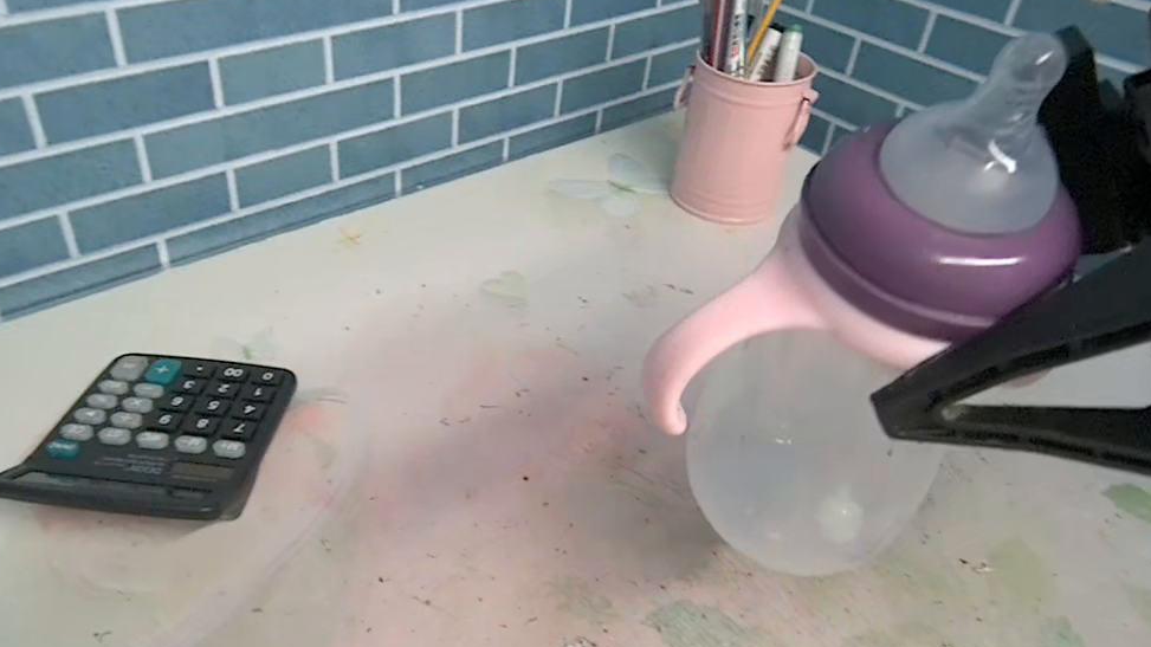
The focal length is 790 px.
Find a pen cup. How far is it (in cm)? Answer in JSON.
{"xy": [748, 118], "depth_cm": 62.7}
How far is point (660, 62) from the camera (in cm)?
85.3
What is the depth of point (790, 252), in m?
0.22
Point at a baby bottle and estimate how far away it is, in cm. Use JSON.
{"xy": [930, 227], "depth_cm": 18.8}
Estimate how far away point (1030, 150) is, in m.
0.19
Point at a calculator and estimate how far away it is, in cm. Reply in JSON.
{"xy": [156, 444], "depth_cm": 42.6}
